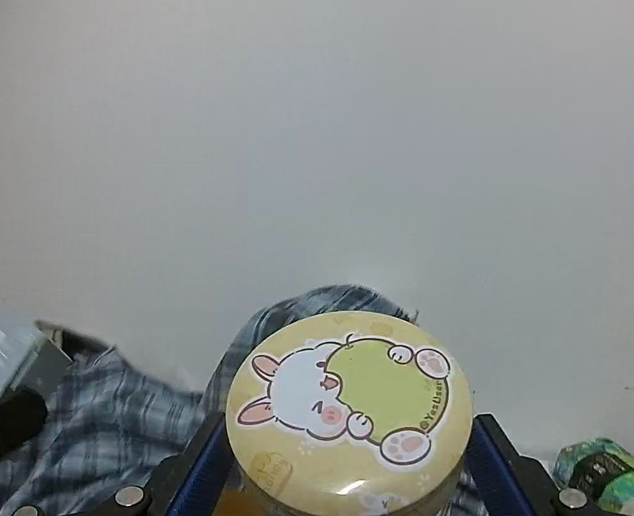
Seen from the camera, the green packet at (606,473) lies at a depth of 12 inches.
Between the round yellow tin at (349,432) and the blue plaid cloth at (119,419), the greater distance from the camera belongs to the blue plaid cloth.
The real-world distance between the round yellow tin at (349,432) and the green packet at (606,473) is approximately 17 inches.
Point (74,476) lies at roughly 13 inches from the camera.
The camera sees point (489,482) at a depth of 3 inches.
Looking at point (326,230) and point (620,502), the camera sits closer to point (620,502).
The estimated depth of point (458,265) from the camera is 18 inches.
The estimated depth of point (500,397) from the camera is 18 inches.
